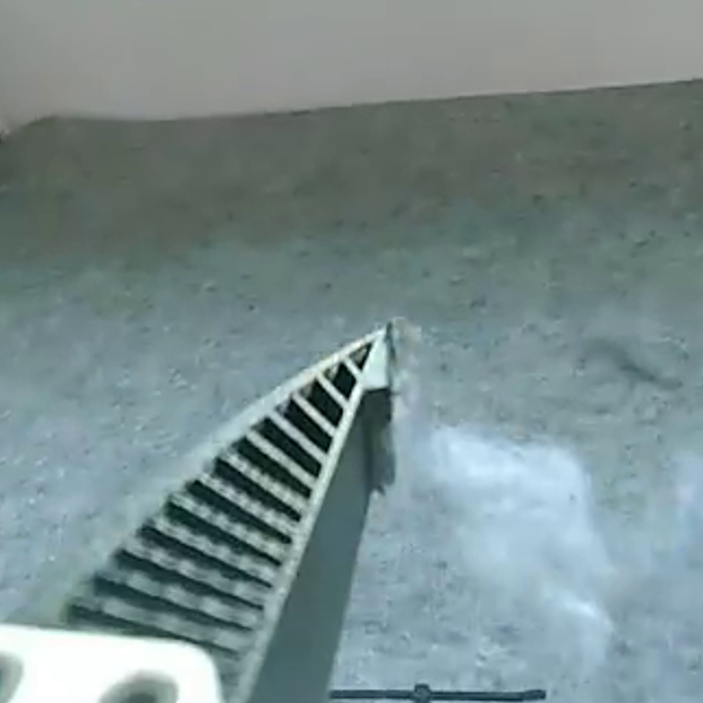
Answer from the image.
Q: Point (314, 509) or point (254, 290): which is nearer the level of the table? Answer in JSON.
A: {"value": "point (254, 290)"}
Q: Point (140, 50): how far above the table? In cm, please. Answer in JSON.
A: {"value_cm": 4.5}
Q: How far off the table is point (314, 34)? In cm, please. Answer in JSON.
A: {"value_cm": 4.4}
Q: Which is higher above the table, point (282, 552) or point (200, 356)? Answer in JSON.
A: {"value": "point (282, 552)"}
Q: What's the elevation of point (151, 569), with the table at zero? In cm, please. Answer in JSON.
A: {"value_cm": 19.3}
